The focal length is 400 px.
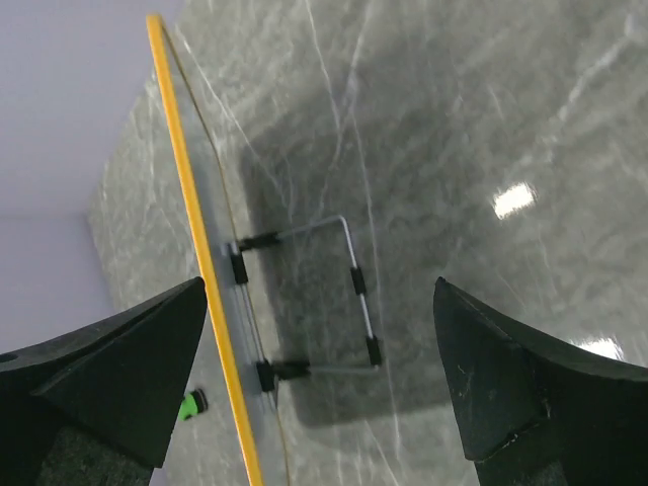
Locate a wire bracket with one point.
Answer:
(349, 294)

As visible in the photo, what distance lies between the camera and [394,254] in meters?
0.351

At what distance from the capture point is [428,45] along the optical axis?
30.5cm

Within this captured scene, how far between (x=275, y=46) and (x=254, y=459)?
383mm

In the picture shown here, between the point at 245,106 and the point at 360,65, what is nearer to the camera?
the point at 360,65

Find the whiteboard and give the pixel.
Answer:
(197, 233)

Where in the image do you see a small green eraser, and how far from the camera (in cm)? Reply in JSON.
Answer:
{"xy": [192, 406], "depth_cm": 60.8}

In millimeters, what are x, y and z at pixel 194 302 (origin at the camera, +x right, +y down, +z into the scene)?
(-48, 22, 139)

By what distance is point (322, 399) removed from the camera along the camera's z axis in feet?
1.433

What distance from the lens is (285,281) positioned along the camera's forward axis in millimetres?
453

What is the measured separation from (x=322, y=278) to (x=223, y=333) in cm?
22.5

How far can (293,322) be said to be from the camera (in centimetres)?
45.2

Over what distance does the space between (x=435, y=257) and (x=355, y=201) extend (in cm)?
9.3

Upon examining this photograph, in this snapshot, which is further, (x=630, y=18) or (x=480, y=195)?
(x=480, y=195)

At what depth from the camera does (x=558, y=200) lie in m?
0.260

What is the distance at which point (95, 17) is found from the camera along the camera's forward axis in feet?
1.623

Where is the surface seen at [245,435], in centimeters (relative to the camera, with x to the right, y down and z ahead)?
(-4.2, 9.4, 19.0)

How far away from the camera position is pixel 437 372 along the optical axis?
1.102 feet

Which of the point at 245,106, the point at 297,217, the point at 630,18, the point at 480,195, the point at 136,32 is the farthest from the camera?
the point at 136,32

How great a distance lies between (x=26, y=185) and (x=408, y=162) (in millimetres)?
763
